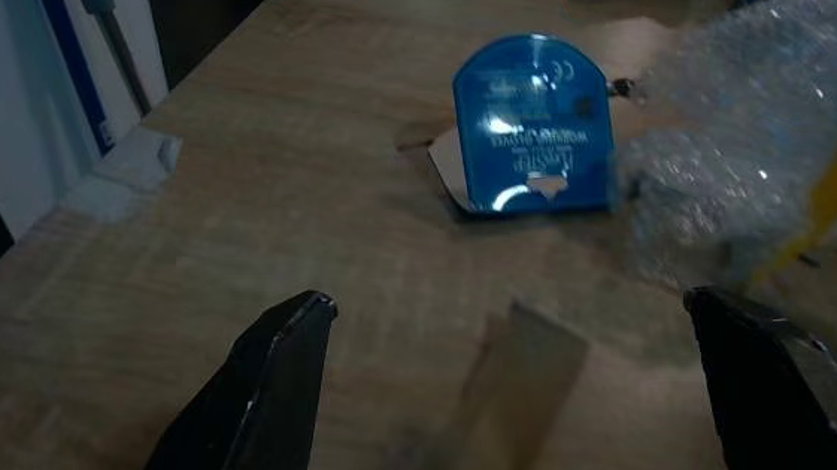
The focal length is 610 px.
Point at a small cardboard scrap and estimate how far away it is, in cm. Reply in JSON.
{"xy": [516, 369], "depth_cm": 19.9}
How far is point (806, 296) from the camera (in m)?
0.241
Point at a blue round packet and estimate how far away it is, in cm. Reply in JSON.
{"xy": [533, 132], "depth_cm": 26.3}
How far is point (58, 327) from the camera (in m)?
0.185
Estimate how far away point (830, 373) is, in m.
0.074
